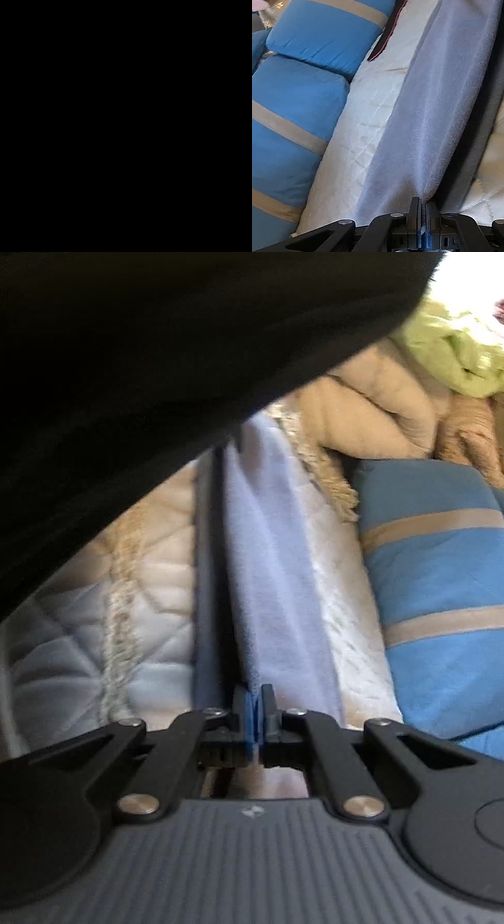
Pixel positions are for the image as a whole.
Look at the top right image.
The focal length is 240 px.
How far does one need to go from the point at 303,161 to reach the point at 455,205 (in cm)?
51.6

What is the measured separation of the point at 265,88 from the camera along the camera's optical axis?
62.3 centimetres

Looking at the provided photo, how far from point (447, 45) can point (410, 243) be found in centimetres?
17.5

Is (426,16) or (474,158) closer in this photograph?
(474,158)

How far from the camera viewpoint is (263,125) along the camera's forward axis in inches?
23.54

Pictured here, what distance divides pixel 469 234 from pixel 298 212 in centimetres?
61.2

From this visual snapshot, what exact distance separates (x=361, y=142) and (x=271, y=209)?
0.359 m

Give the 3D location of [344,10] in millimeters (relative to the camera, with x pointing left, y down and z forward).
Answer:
(113, -343, 643)

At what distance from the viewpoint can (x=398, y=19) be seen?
0.585 meters

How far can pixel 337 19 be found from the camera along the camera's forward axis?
25.30 inches

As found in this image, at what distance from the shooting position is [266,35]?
2.340 feet

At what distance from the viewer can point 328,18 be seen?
64.1 centimetres

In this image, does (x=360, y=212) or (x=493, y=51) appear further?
(x=360, y=212)

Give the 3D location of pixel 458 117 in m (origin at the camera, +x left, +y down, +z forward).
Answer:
(-0.057, -0.007, 0.162)

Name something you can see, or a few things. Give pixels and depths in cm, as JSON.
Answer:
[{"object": "grey-blue fleece garment", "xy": [438, 89], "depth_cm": 19.4}]

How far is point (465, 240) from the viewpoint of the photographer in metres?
0.075

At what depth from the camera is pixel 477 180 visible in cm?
15.7

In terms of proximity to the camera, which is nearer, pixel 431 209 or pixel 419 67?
pixel 431 209
